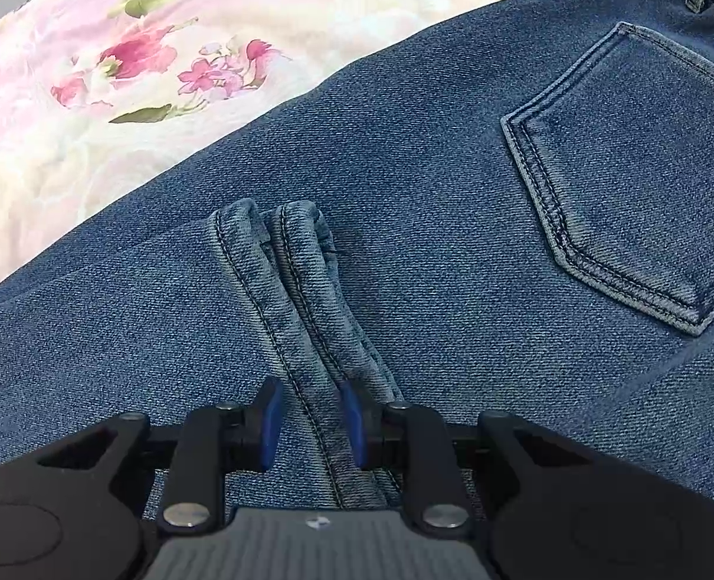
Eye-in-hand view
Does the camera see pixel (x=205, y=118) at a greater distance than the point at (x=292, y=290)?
Yes
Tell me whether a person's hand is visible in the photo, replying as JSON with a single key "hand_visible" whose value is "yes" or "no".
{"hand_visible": "no"}
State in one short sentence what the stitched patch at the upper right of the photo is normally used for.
It is a pocket, normally used for holding small personal items.
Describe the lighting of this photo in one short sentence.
The scene is evenly and brightly lit, with no harsh shadows.
